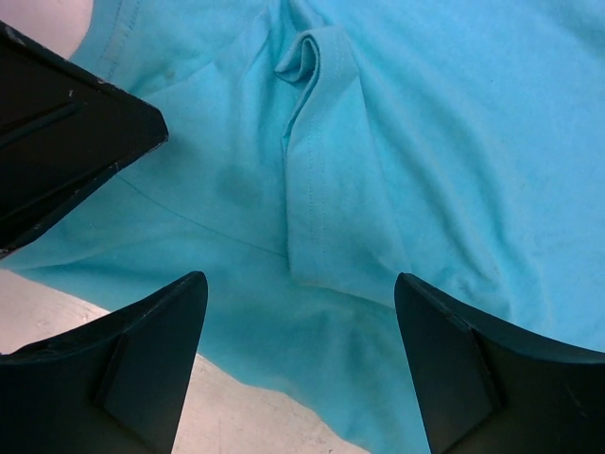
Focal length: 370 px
The folded sleeve at [326, 170] appears at a camera distance of 0.190 m.
The estimated depth of the point at [239, 223] from the camera is 0.191 m.
The segment joining the folded sleeve at [326, 170] and the point at [348, 20] has a length of 0.079 m.
